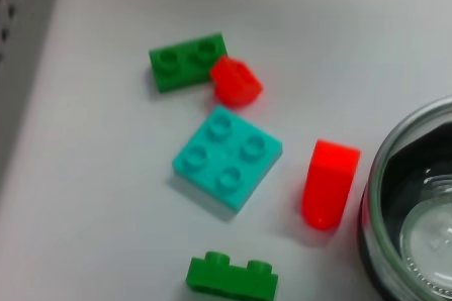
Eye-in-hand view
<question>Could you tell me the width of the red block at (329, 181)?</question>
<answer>~1.6 centimetres</answer>
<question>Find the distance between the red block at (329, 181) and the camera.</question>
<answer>~21.4 centimetres</answer>
